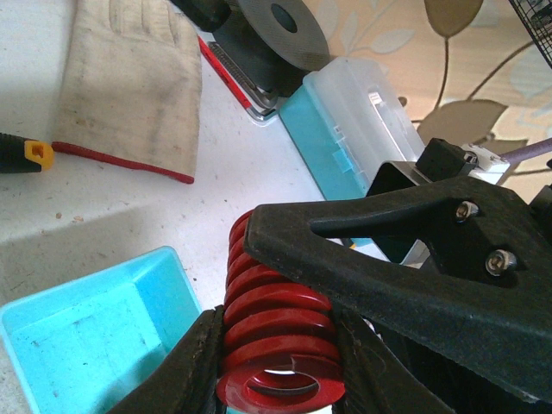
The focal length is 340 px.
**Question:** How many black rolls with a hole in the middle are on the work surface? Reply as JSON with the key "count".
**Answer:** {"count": 1}

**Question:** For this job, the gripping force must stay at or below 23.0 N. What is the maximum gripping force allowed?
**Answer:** The maximum gripping force allowed is 23.0 N.

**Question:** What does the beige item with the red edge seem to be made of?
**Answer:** Woven or knitted fabric.

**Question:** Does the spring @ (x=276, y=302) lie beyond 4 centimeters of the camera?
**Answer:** yes

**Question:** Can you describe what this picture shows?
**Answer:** A black gripper is holding a red coil above a pale work surface with turquoise containers and various other items around it.

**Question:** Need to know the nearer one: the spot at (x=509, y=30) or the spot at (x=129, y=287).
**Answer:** spot at (x=129, y=287)

